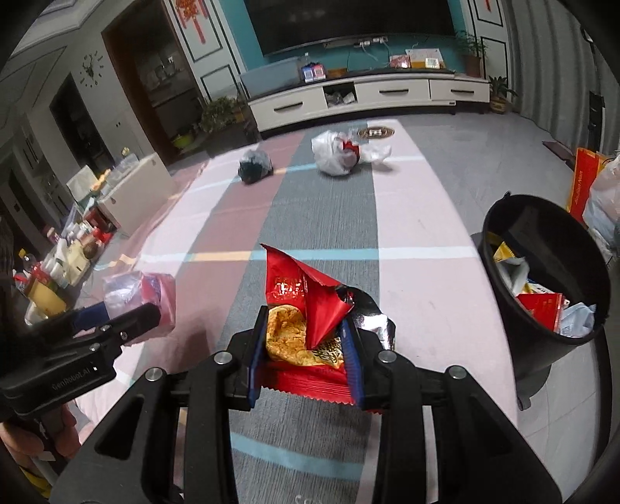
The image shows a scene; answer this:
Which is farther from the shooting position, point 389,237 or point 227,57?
point 227,57

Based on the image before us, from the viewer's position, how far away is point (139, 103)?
185.8 cm

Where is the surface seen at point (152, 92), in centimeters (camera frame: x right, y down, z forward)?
(-263.6, -272.6, 274.3)

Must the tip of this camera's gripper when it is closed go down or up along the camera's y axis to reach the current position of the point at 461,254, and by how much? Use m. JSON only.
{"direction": "up", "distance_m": 0.034}

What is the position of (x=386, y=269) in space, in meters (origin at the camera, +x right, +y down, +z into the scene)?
(0.080, 0.017, 0.231)

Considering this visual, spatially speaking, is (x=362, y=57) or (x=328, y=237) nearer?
(x=328, y=237)

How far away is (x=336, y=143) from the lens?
332 mm

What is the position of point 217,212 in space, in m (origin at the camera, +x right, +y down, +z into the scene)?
(-0.158, -0.070, 0.396)

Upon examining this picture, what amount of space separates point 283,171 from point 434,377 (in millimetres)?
420

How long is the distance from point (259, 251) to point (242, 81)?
1.917 metres

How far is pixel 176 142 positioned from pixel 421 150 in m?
2.949

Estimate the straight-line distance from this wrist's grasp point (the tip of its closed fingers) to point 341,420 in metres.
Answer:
0.097

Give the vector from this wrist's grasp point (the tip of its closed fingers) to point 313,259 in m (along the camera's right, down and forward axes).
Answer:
(0.006, -0.029, 0.137)

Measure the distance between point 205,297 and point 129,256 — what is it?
277 millimetres

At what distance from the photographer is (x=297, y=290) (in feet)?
0.393

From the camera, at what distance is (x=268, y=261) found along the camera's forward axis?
130mm

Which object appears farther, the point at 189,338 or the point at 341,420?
the point at 189,338

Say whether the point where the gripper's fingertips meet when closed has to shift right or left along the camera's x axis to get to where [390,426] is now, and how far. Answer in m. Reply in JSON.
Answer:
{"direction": "right", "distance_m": 0.020}

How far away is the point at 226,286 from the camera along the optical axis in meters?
0.272

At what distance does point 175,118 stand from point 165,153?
0.756 meters

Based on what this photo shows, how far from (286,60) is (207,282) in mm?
1850

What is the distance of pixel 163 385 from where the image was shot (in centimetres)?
5.8

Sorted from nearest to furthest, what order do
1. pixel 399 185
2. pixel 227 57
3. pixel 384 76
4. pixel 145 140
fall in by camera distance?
pixel 399 185
pixel 384 76
pixel 227 57
pixel 145 140

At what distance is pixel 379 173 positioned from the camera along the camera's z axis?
1.138 feet

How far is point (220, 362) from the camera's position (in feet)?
0.235

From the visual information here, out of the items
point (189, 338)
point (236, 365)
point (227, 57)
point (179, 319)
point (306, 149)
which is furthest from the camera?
point (227, 57)

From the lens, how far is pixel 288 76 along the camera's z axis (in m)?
1.496
